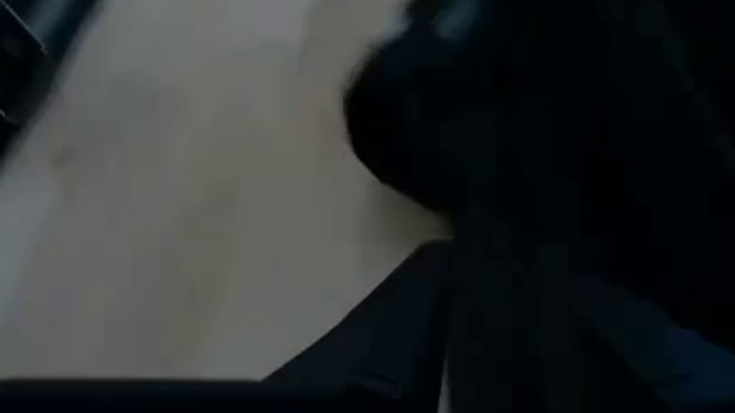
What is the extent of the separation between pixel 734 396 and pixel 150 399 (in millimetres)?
52

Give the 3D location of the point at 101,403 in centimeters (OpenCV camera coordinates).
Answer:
(-1.6, 1.2, 3.8)

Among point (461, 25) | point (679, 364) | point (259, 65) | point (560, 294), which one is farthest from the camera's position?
point (259, 65)

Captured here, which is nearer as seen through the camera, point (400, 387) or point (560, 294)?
point (400, 387)

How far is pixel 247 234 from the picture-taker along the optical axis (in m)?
0.25

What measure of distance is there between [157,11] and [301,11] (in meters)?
0.08

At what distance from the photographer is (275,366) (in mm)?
226

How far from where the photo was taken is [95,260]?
0.839 feet

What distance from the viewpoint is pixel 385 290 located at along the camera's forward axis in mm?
84

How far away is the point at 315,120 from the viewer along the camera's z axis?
0.922 ft

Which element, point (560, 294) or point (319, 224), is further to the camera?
point (319, 224)

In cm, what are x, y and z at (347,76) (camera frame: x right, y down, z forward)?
(-1.0, -6.7, 29.3)

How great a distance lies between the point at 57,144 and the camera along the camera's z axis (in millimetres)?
287

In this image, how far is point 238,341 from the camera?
232 millimetres

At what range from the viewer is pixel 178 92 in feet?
0.97

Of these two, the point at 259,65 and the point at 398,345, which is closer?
the point at 398,345

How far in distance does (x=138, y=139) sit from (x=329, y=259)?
0.378ft

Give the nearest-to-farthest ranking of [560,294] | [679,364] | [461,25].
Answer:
[679,364]
[560,294]
[461,25]

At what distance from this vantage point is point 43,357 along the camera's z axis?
0.779ft

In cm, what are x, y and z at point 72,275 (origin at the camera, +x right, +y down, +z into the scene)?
(-12.1, 2.8, 25.4)

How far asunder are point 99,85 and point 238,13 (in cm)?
8.1

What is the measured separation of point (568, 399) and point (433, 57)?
0.402 ft

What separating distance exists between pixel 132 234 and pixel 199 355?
0.214 ft
